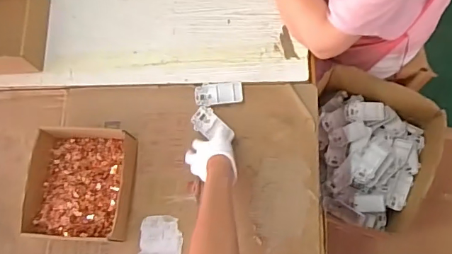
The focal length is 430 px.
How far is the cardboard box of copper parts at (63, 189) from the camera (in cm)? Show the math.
Edge pixels: (25, 184), (133, 184)
Real span ≈ 21.4 cm
Span in the image = 133 − 25 = 108 px
Distance = focal length × real span / span in the image = 430 × 21.4 / 108 = 85.2 cm
